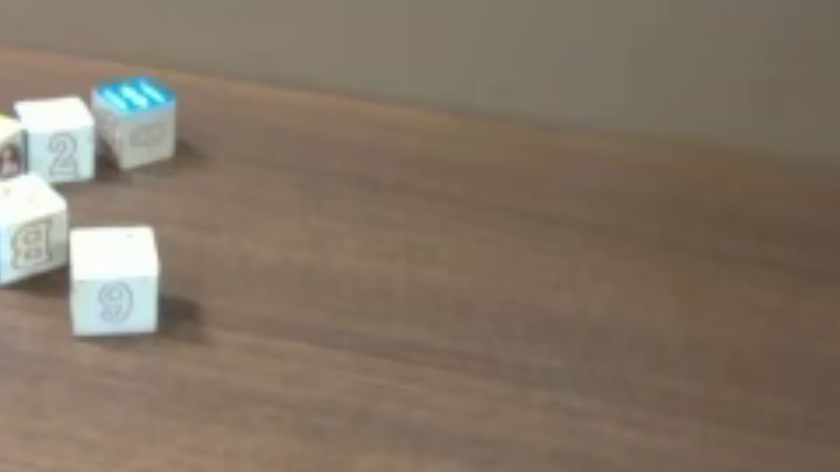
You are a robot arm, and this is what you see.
[request] Please work out how wide the small wooden letter cube at column 113, row 249 is. Give it in cm.
[reply] About 3.1 centimeters
[request] What depth does the camera see the small wooden letter cube at column 113, row 249 at (cm)?
[reply] About 41.7 centimeters
